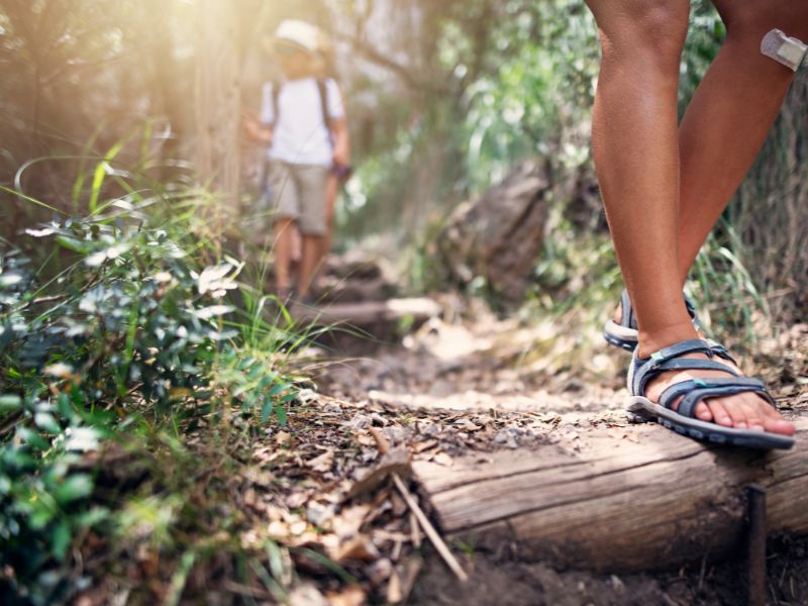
**Question:** How far away does the sandal sole near (701, 428) sit from the point where this was shot?
**Answer:** 984 millimeters.

